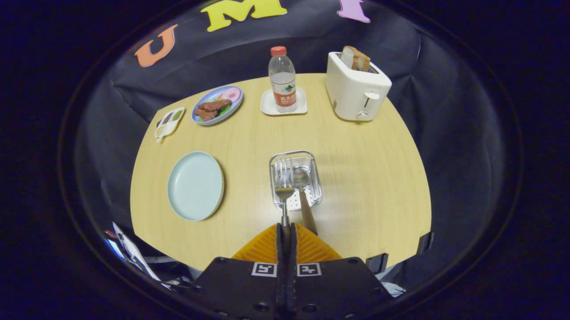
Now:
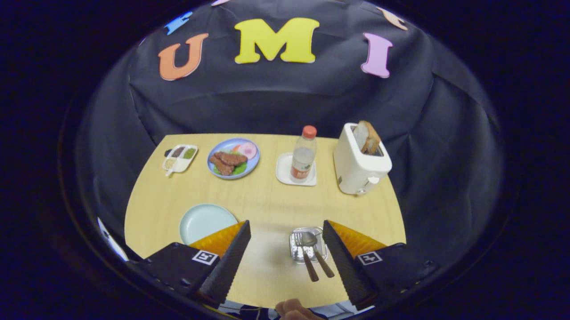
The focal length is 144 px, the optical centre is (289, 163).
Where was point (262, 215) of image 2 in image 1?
[248, 152]
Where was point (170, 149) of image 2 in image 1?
[161, 119]
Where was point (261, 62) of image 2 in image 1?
[233, 25]
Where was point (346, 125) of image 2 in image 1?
[330, 53]
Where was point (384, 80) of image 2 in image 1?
[366, 25]
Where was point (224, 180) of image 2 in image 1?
[208, 126]
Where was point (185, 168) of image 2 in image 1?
[173, 129]
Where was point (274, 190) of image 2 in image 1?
[261, 124]
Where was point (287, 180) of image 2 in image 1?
[273, 111]
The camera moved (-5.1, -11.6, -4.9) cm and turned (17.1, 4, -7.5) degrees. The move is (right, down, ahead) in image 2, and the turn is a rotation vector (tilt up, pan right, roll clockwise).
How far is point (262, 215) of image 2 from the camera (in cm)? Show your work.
In image 1: (248, 152)
Lens distortion: too large to triangulate
Estimated depth ≈ 38.9 cm
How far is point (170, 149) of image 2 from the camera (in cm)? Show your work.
In image 1: (161, 119)
Lens distortion: too large to triangulate
Estimated depth ≈ 53.9 cm
